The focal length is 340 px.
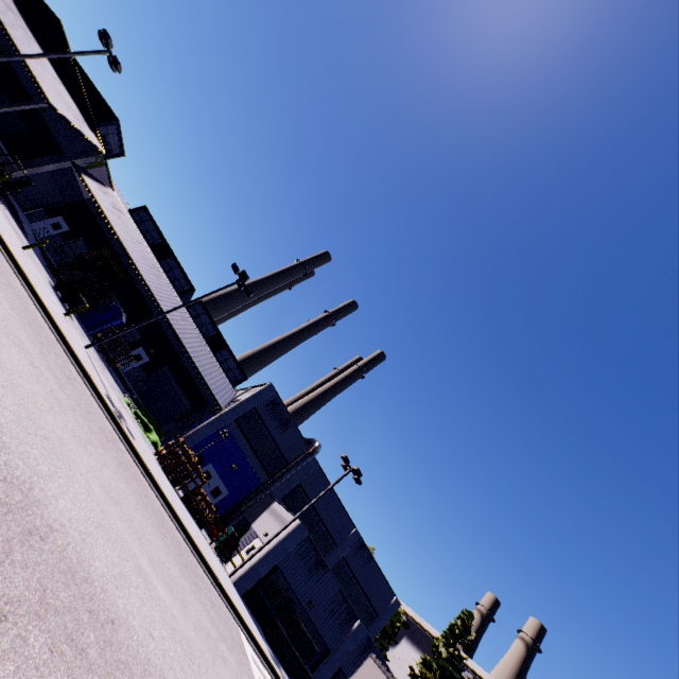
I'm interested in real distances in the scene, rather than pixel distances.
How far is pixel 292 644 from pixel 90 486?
18802mm

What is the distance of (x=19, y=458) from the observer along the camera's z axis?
5.51 m

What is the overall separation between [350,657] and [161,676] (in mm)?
22580

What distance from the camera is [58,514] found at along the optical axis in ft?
18.6

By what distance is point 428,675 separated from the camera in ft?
90.5

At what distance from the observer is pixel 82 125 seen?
27.0m

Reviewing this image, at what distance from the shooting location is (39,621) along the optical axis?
3.82 m

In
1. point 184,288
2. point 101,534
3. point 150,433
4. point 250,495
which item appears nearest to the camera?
point 101,534

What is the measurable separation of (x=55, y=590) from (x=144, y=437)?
66.8ft

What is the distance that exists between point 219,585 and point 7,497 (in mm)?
14387

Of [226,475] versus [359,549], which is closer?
[226,475]

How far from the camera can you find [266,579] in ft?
68.0

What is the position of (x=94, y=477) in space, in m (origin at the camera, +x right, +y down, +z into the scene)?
(-6.13, 3.47, 8.51)

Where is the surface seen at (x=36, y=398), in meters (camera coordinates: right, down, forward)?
(-7.03, 1.37, 7.88)

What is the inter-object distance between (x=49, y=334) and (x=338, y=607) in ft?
75.5

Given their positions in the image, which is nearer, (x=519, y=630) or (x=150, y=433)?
(x=150, y=433)

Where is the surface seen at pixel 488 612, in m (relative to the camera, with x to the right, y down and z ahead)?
(23.90, 43.81, 54.44)

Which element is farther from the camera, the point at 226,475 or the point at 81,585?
the point at 226,475

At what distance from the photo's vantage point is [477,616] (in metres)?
54.1

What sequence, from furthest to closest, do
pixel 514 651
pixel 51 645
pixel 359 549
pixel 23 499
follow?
pixel 514 651, pixel 359 549, pixel 23 499, pixel 51 645

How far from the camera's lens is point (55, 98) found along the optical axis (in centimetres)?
2436

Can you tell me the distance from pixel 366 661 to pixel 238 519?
14199 mm

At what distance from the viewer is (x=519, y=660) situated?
152 ft
